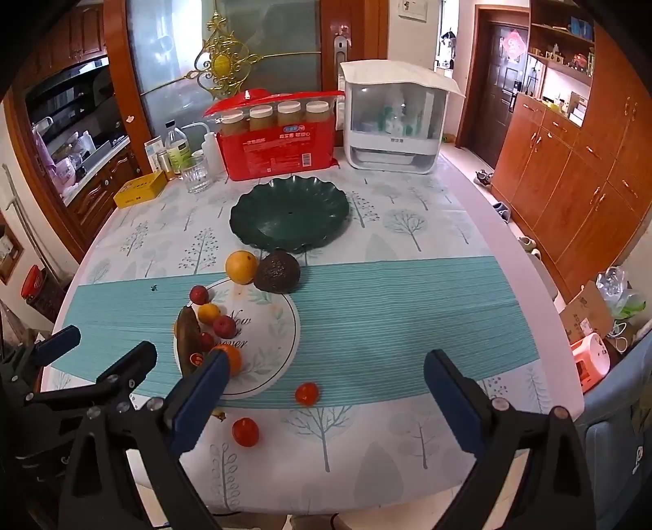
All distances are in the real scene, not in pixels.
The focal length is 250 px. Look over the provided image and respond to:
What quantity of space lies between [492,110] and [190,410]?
3413 mm

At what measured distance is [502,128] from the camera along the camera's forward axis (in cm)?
187.8

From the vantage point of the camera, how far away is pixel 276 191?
1.769 feet

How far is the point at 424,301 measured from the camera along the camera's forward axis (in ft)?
1.223

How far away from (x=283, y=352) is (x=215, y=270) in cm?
20.3

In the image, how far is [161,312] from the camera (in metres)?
0.363

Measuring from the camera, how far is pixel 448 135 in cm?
262.2

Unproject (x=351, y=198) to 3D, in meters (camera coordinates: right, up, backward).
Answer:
(0.055, 0.184, -0.538)

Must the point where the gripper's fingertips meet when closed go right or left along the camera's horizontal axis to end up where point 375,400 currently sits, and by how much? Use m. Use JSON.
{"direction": "right", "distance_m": 0.060}

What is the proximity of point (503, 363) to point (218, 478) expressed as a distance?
43.1 cm

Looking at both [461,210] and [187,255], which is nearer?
[187,255]

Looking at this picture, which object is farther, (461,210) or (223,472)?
(461,210)

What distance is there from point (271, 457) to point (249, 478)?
0.042 meters

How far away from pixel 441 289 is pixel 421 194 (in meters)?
0.283

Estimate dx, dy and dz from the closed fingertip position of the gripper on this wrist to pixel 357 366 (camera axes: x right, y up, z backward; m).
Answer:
(0.039, -0.077, -0.185)

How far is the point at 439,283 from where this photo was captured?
39.2 centimetres

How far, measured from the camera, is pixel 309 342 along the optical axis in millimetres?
337

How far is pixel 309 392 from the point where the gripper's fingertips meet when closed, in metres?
0.174

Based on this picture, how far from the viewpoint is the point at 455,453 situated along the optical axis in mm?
230

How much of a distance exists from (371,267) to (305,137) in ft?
1.206

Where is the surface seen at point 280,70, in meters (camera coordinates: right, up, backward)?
(-0.138, 0.626, -0.538)

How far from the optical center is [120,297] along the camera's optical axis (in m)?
0.382

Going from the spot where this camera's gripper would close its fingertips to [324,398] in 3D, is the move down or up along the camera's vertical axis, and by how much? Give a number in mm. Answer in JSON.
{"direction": "down", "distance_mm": 111}

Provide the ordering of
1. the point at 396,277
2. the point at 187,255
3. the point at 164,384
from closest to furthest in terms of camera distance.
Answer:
1. the point at 164,384
2. the point at 396,277
3. the point at 187,255

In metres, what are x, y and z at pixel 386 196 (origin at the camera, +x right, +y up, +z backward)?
(0.139, 0.195, -0.544)

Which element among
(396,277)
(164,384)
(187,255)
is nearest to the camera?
(164,384)

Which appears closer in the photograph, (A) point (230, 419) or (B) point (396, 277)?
(A) point (230, 419)
